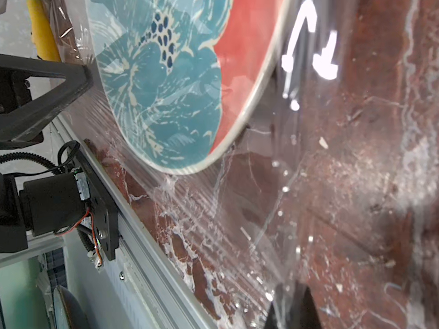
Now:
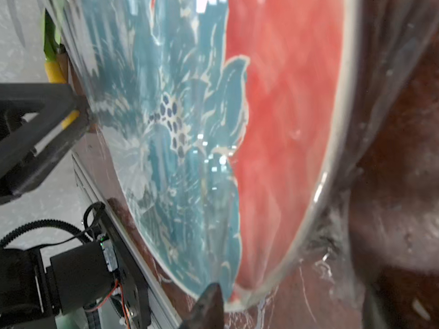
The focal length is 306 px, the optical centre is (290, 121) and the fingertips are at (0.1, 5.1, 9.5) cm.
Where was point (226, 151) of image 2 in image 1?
[212, 42]
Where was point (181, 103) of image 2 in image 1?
[172, 14]
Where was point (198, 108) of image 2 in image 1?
[187, 14]
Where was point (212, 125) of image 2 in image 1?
[200, 24]
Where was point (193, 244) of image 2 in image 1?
[178, 134]
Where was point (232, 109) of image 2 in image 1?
[218, 0]
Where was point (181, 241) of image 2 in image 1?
[166, 137]
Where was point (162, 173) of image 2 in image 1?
[151, 86]
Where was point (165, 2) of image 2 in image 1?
out of view
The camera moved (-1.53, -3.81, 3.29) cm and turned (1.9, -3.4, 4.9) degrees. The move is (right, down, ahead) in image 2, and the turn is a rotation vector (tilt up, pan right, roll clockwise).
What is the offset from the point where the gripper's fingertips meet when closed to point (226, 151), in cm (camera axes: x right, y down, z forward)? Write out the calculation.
Match in image 1: (212, 42)
Lens distortion: small, but non-square pixels can throw off triangulation
Depth by eye ≈ 12.4 cm
Right of the camera = (x − centre x) × depth / focal length = (226 − 290) × 12.4 / 306 = -2.6 cm
Down from the camera = (y − centre y) × depth / focal length = (151 − 121) × 12.4 / 306 = 1.2 cm
From the fingertips = (right, down, depth) − fingertips = (-2.6, 1.2, 12.4) − (0.1, 5.1, 9.5) = (-2.7, -3.9, 2.9) cm
Between the fingers? no
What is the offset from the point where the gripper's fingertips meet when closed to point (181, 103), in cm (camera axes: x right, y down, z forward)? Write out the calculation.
Match in image 1: (172, 14)
Lens distortion: small, but non-square pixels can throw off triangulation
Depth by eye ≈ 14.2 cm
Right of the camera = (x − centre x) × depth / focal length = (181 − 290) × 14.2 / 306 = -5.1 cm
Down from the camera = (y − centre y) × depth / focal length = (103 − 121) × 14.2 / 306 = -0.8 cm
From the fingertips = (right, down, depth) − fingertips = (-5.1, -0.8, 14.2) − (0.1, 5.1, 9.5) = (-5.2, -5.9, 4.7) cm
Between the fingers? no
